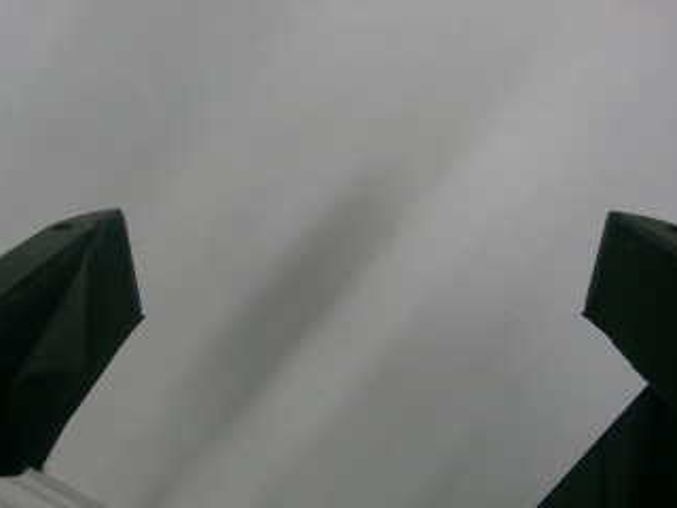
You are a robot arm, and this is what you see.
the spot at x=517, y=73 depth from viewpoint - 16 cm
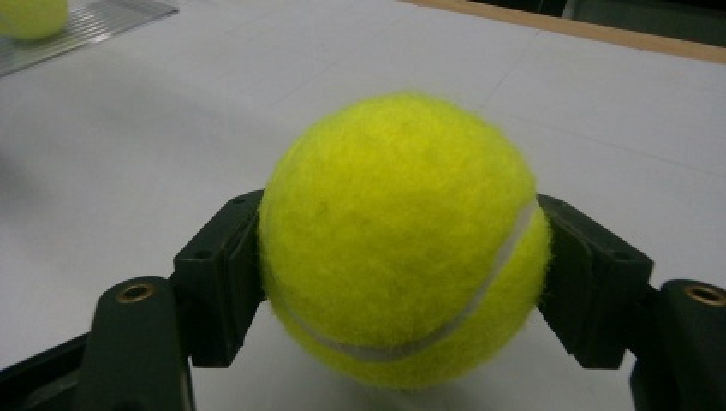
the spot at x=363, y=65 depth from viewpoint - 29 cm
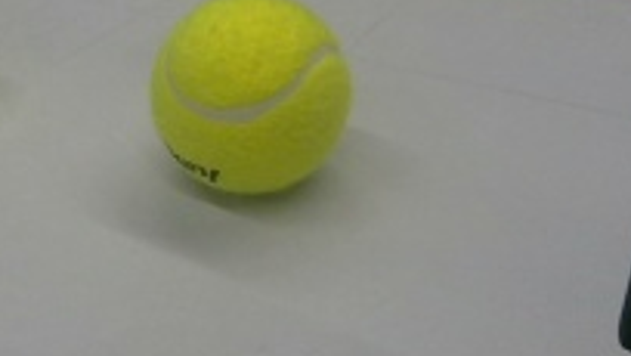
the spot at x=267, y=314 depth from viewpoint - 19 cm
